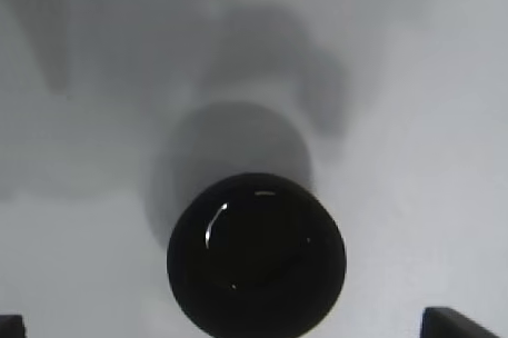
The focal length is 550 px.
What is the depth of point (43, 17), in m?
0.169
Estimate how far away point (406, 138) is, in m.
0.175
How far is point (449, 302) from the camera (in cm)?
18.8
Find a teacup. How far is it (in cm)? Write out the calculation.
Pixel: (256, 259)
Endpoints: (193, 199), (317, 324)
Size in the image = √((317 - 193)² + (324 - 199)²) = 176 px
True size ≈ 5.2 cm
Depth = focal length · true size / size in the image = 550 · 5.2 / 176 = 16.2 cm
